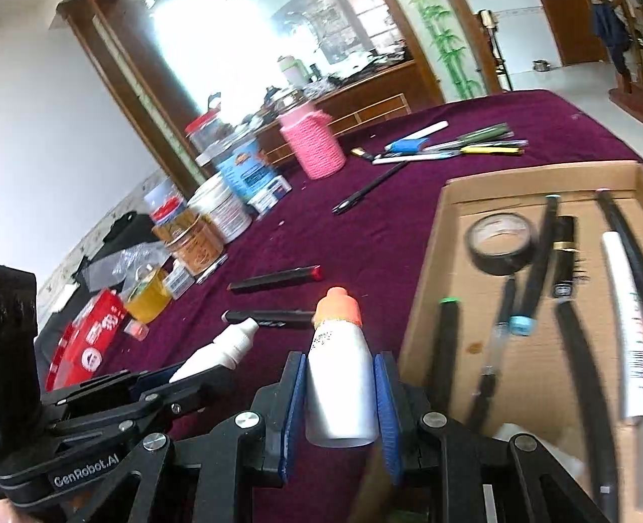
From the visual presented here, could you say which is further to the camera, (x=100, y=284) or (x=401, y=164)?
(x=100, y=284)

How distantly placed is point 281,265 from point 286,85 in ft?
4.099

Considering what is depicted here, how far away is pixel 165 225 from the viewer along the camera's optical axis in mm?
464

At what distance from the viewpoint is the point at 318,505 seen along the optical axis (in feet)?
0.474

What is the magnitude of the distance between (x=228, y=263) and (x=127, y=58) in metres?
1.644

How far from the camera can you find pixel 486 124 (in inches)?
16.72

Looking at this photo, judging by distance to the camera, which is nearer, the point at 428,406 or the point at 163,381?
the point at 428,406

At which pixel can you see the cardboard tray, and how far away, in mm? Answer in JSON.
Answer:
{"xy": [439, 266], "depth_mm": 216}

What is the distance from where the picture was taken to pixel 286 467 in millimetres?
65

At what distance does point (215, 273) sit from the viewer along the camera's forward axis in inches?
19.28

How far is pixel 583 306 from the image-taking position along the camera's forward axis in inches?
5.63

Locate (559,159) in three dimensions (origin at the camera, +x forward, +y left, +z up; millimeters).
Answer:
(269, -276, 127)

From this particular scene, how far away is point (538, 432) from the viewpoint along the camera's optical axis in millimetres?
111

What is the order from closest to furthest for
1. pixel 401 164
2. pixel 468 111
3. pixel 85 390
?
1. pixel 85 390
2. pixel 401 164
3. pixel 468 111

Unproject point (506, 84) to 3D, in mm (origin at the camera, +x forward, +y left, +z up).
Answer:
(2314, -1816, 1831)

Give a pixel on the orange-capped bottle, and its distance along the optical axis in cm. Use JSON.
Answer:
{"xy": [339, 377], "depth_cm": 10.5}

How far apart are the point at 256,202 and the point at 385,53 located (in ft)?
3.029

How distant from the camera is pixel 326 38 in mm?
1111

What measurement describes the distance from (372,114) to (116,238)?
135.1 centimetres
